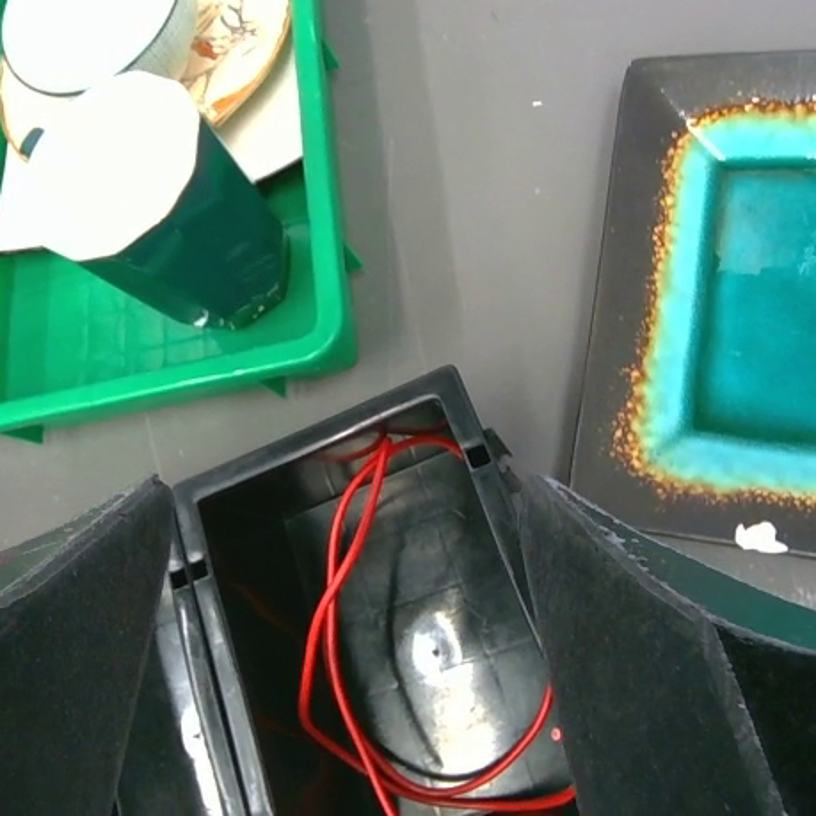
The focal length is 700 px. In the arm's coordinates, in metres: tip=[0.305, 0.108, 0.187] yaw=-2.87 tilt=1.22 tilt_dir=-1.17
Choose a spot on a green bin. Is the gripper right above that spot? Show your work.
Green bin: pixel (20, 344)
Going straight down, the gripper lands at: (483, 562)
Gap right in the picture ≈ -0.270 m
Gap up in the picture ≈ 0.134 m
Picture right, in the arm's axes = (cos(yaw), sin(yaw)) = (cos(-2.87), sin(-2.87)) = (-0.963, -0.268)
Picture up, in the arm's axes = (-sin(yaw), cos(yaw)) = (0.268, -0.963)
Move = gap right · picture right + gap up · picture up = -0.270 · (-0.963, -0.268) + 0.134 · (0.268, -0.963) = (0.296, -0.057) m
Goal = tip + move = (0.305, 0.108) + (0.296, -0.057) = (0.601, 0.051) m
Length of the move = √(0.296² + (-0.057)²) = 0.301 m
Lined up (within 0.02 m)? 0.301 ≥ 0.02, so no
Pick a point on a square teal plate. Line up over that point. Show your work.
Square teal plate: pixel (760, 372)
Going straight down, the gripper lands at: (483, 562)
Gap right in the picture ≈ 0.117 m
Gap up in the picture ≈ 0.069 m
Picture right, in the arm's axes = (cos(yaw), sin(yaw)) = (cos(-2.87), sin(-2.87)) = (-0.963, -0.268)
Picture up, in the arm's axes = (-sin(yaw), cos(yaw)) = (0.268, -0.963)
Move = gap right · picture right + gap up · picture up = 0.117 · (-0.963, -0.268) + 0.069 · (0.268, -0.963) = (-0.094, -0.098) m
Goal = tip + move = (0.305, 0.108) + (-0.094, -0.098) = (0.211, 0.010) m
Length of the move = √((-0.094)² + (-0.098)²) = 0.136 m
Lined up before moving (within 0.02 m)? 0.136 ≥ 0.02, so no
